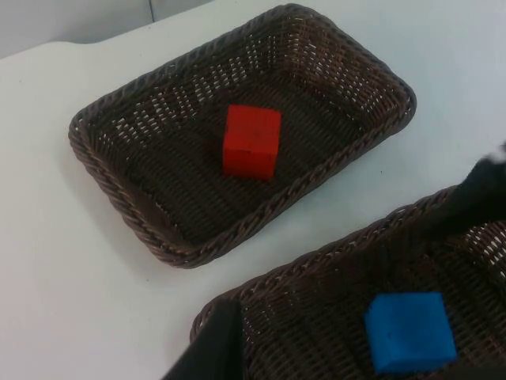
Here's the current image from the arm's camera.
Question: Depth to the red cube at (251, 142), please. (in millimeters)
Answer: 434 millimeters.

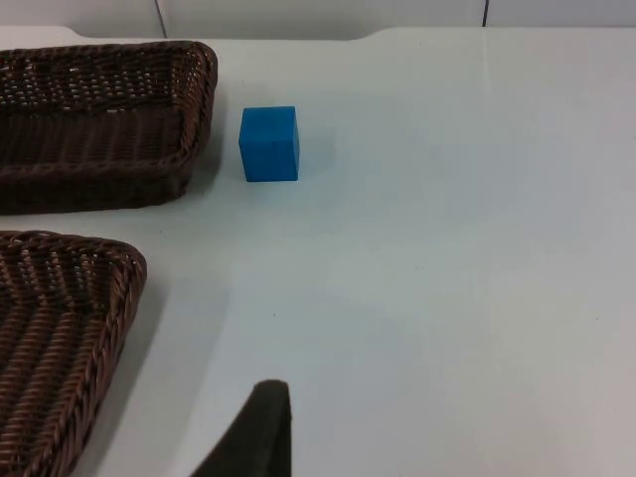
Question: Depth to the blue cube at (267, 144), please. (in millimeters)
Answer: 537 millimeters.

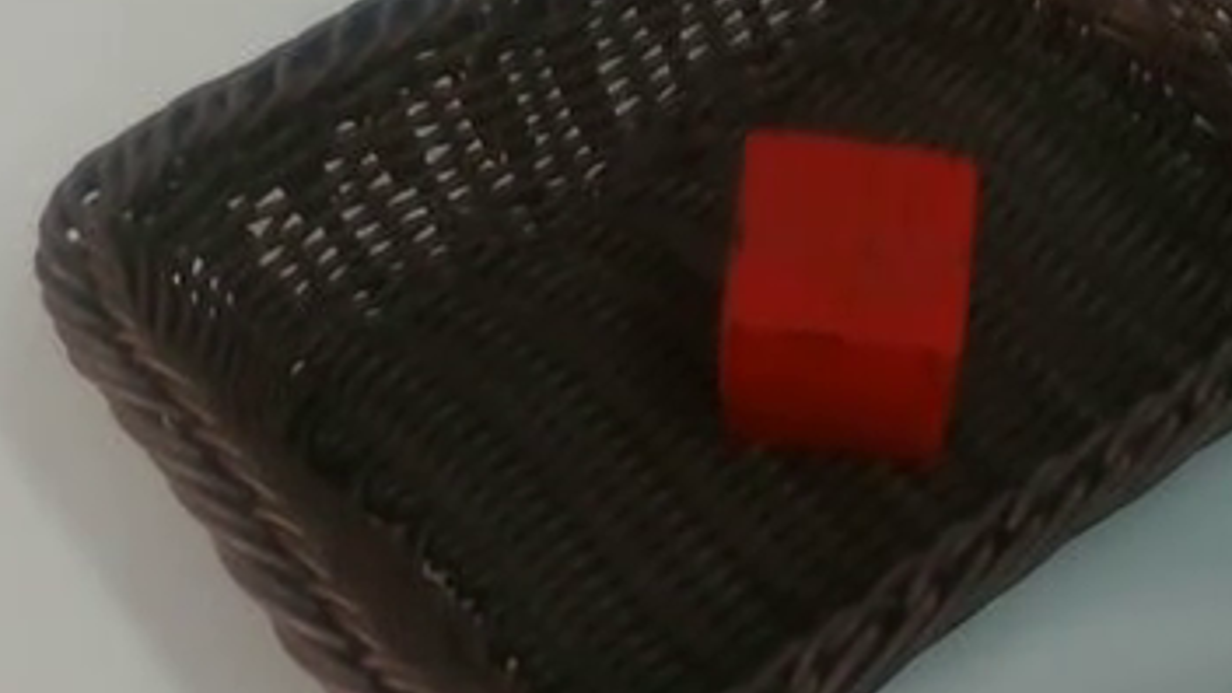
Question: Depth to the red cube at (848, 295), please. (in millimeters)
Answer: 433 millimeters.

